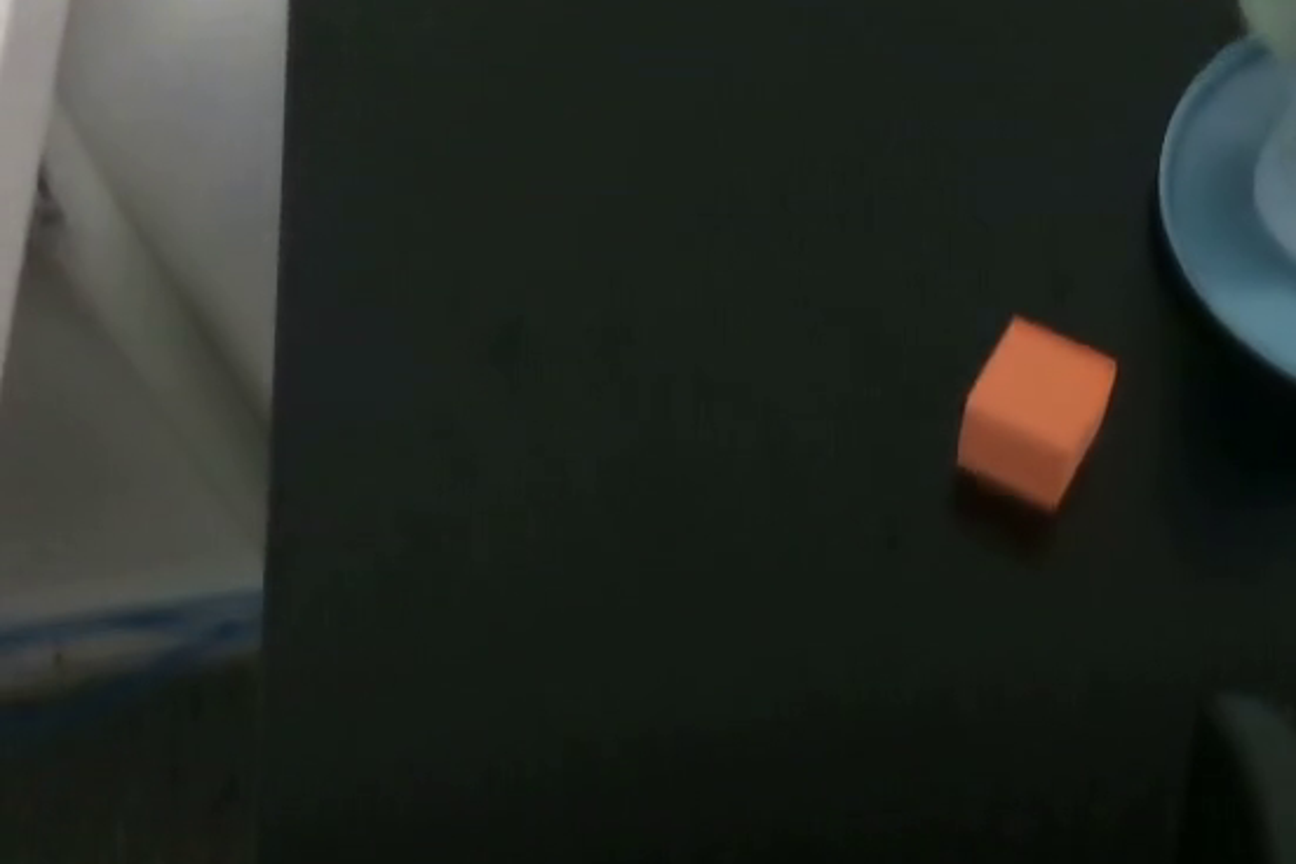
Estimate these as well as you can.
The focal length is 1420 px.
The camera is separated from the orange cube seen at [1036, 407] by 42 cm.
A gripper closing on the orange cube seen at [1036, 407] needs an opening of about 4 cm.
